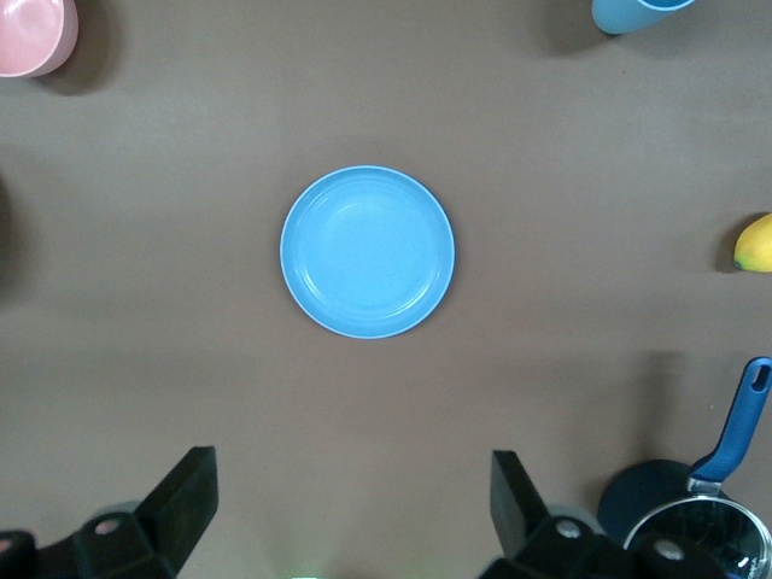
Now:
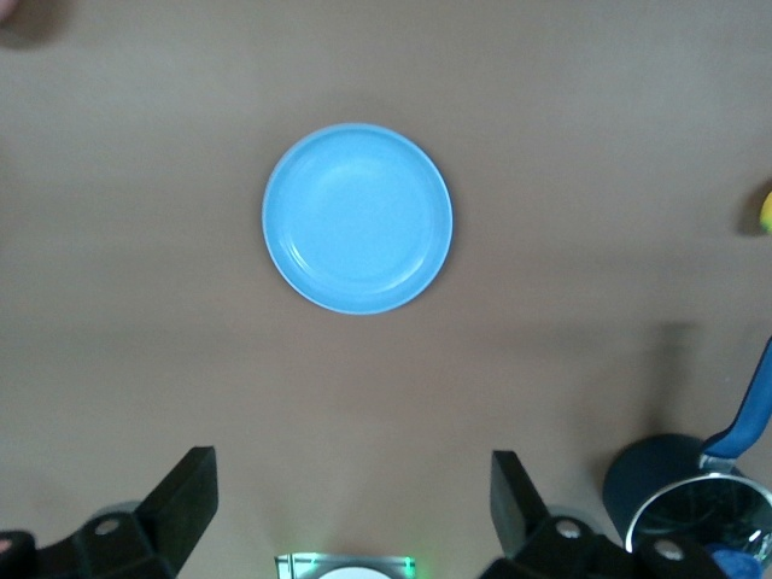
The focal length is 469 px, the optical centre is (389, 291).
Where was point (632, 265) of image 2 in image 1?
[620, 297]
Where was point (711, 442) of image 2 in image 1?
[697, 465]
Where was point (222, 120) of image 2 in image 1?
[247, 159]
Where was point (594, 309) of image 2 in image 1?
[585, 338]
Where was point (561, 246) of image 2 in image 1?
[554, 279]
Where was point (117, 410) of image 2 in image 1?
[130, 430]
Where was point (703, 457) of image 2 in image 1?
[691, 481]
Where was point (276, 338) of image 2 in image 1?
[287, 361]
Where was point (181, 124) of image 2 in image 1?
[209, 162]
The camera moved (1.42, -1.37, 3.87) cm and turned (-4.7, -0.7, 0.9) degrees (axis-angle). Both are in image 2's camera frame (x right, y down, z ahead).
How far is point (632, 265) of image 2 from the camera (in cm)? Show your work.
Match in image 1: (620, 297)
Lens distortion: small
With the camera's turn undone = (620, 297) rotated by (4.7, 0.7, -0.9) degrees = (628, 255)
Shift in y = 255 - 265 = -10 px
Pixels from centre = 255 - 291 = -36 px
Depth = (focal length * move down - pixels from centre * move ahead) / shift = (469 * (-1.37) - (-36) * 3.87) / (-10) = (-642.53 - (-139.32)) / (-10) = -503.21 / (-10) = 50.3 cm
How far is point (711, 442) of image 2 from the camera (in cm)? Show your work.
Match in image 1: (697, 465)
Lens distortion: small
With the camera's turn undone = (697, 465) rotated by (4.7, 0.7, -0.9) degrees = (699, 419)
Shift in y = 419 - 442 = -23 px
Pixels from centre = 419 - 291 = 128 px
Depth = (focal length * move down - pixels from centre * move ahead) / shift = (469 * (-1.37) - 128 * 3.87) / (-23) = (-642.53 - 495.36) / (-23) = -1137.89 / (-23) = 49.5 cm
